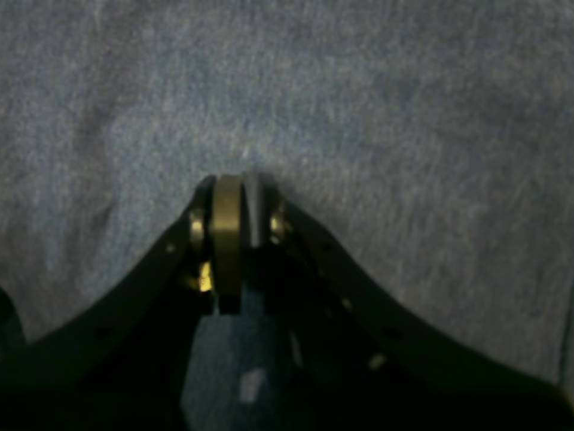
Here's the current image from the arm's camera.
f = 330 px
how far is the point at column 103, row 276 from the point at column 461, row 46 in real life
0.179 m
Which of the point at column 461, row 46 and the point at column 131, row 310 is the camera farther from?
The point at column 461, row 46
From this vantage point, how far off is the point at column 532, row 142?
0.129 m
